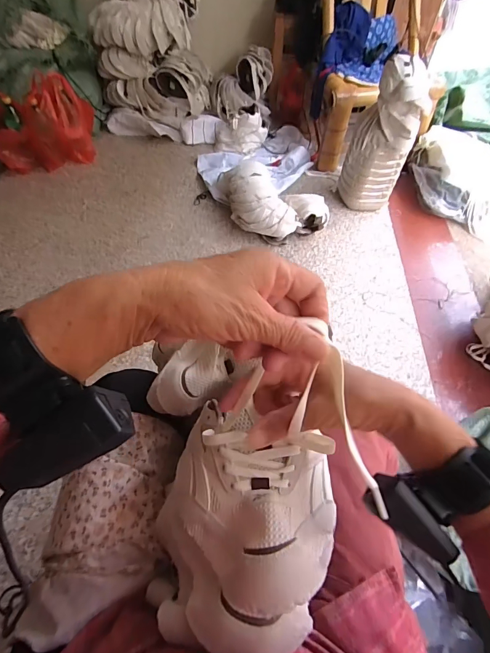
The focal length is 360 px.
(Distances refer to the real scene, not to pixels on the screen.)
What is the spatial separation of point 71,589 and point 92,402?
28.5cm

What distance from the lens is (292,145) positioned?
162.2 cm

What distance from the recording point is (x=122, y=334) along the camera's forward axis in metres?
0.20

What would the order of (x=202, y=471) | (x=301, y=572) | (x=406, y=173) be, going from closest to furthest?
(x=301, y=572)
(x=202, y=471)
(x=406, y=173)

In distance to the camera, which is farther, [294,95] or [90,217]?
[294,95]

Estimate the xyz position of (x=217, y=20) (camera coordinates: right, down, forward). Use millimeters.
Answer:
(-134, -1493, 1764)

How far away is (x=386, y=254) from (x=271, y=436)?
1.14 m

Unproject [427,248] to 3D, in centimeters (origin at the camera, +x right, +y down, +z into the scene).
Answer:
(67.3, -28.9, 133.4)

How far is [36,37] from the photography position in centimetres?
141.7

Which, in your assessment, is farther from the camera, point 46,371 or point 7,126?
point 7,126

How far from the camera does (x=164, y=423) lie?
0.46m

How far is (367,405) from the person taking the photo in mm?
267

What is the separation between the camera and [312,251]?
125.0 centimetres

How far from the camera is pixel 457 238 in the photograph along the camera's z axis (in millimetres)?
1355

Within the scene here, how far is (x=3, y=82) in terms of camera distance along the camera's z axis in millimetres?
1348

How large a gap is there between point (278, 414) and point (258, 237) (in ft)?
3.44

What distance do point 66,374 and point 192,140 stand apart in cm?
165.4

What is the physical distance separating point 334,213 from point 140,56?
1.03 m

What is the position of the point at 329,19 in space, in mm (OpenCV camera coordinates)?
(310, -1133, 1334)

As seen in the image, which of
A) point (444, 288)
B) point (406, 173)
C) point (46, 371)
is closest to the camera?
point (46, 371)

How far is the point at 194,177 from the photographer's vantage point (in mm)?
1467

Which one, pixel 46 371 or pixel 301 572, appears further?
pixel 301 572

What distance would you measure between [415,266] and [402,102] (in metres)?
0.51
